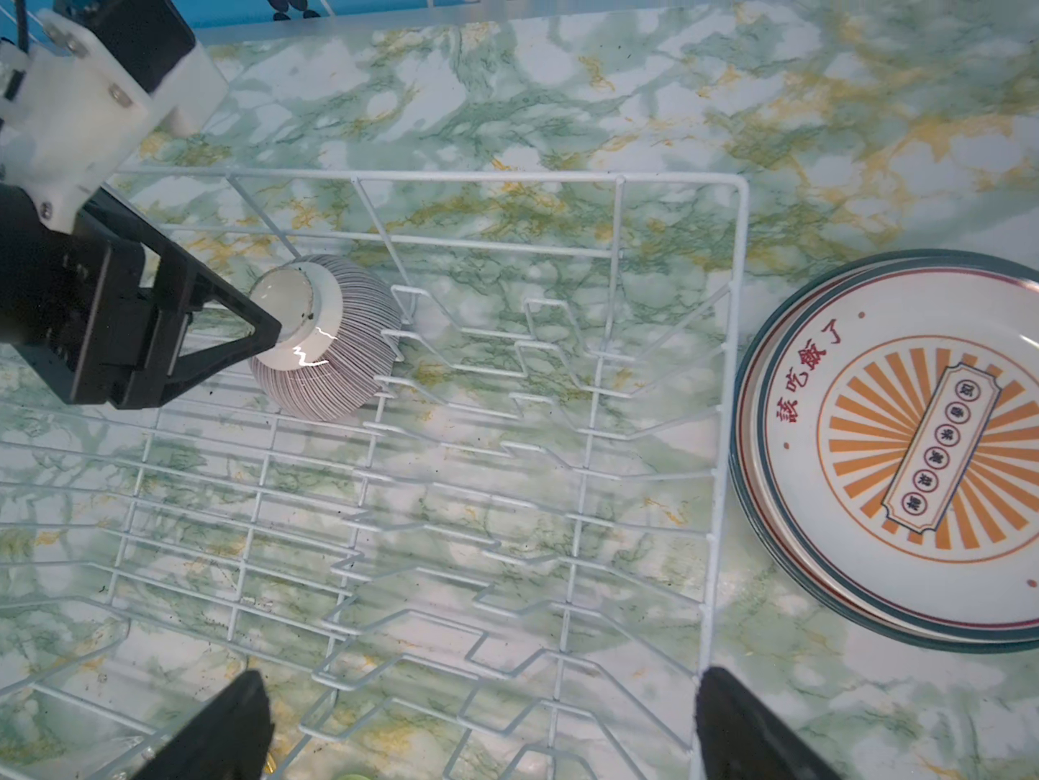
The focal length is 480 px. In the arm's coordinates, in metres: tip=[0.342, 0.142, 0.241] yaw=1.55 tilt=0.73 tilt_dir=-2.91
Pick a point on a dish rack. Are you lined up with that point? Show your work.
Dish rack: pixel (453, 559)
Where the gripper would land if lowered straight down: (552, 586)
Offset right in the picture: about -0.066 m
Offset up in the picture: about 0.016 m
Picture right, in the arm's axes = (cos(yaw), sin(yaw)) = (cos(1.55), sin(1.55)) = (0.021, 1.000)
Picture up, in the arm's axes = (-sin(yaw), cos(yaw)) = (-1.000, 0.021)
Move = offset right * picture right + offset up * picture up = -0.066 * (0.021, 1.000) + 0.016 * (-1.000, 0.021) = (-0.017, -0.066) m
New position = tip + move = (0.342, 0.142) + (-0.017, -0.066) = (0.325, 0.076) m
Distance to move = sqrt((-0.017)^2 + (-0.066)^2) = 0.068 m
Lined up (within 0.02 m)? 0.068 >= 0.02, so no
